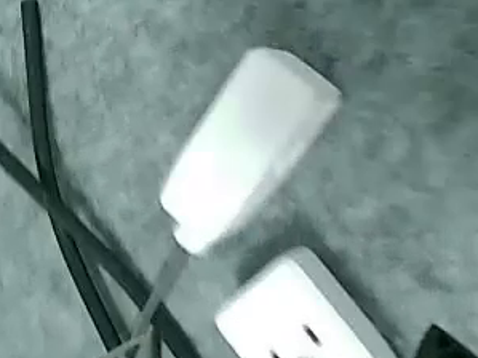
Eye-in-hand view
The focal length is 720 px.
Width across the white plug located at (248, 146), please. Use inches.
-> 1.2 inches
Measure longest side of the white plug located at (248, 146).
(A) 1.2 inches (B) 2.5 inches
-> B
